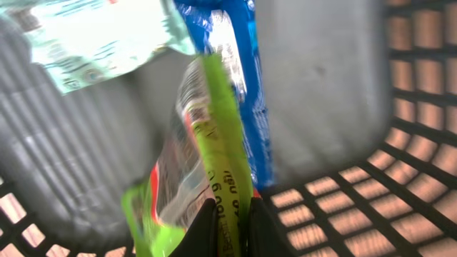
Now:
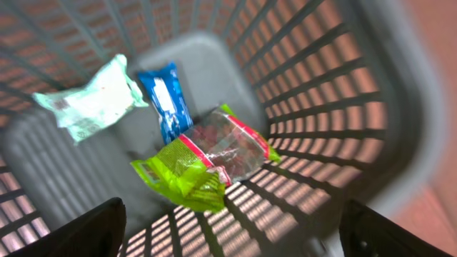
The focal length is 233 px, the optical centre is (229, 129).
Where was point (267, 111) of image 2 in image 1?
[400, 107]
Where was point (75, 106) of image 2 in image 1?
[52, 29]
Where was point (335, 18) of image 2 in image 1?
out of view
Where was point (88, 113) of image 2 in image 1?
[80, 49]
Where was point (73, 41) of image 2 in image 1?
out of view
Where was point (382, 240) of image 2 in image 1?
on the gripper
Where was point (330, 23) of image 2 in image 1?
out of view
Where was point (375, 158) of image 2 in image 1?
out of view
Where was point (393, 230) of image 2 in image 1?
on the gripper
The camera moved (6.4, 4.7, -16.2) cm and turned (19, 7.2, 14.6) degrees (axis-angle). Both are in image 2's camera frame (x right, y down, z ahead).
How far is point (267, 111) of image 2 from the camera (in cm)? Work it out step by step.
Match in image 1: (400, 107)
Lens distortion: small
Corrected for the turn = (400, 107) rotated by (-19, -7.2, -14.6) degrees = (358, 147)
Parallax in x = 358 - 267 = 91 px
Pixels from centre = 358 - 229 = 129 px
Depth = (focal length * move right - pixels from centre * move ahead) / parallax = (233 * 6.4 - 129 * (-16.2)) / 91 = (1491.2 - (-2089.8)) / 91 = 3581 / 91 = 39.4 cm
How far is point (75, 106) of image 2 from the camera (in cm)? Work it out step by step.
Match in image 1: (52, 29)
Lens distortion: small
Corrected for the turn = (52, 29) rotated by (-19, -7.2, -14.6) degrees = (1, 158)
Parallax in x = 1 - 75 = -74 px
Pixels from centre = 1 - 229 = -228 px
Depth = (focal length * move right - pixels from centre * move ahead) / parallax = (233 * 6.4 - (-228) * (-16.2)) / (-74) = (1491.2 - 3693.6) / (-74) = -2202.4 / (-74) = 29.8 cm
